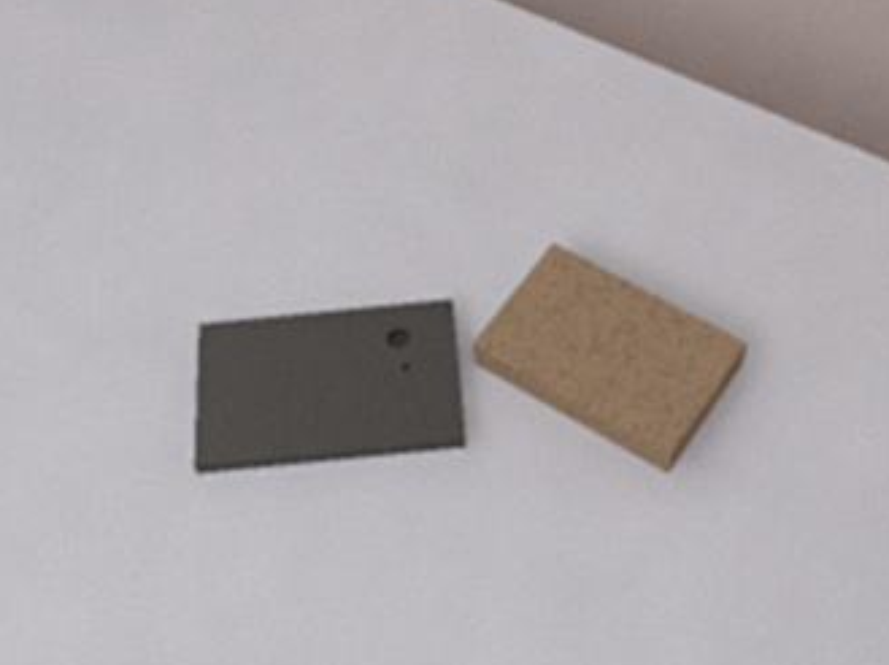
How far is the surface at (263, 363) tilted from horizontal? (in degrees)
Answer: 0
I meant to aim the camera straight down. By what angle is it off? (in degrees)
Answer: 33
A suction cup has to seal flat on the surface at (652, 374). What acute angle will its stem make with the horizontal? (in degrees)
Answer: 90
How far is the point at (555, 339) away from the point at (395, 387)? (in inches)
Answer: 4
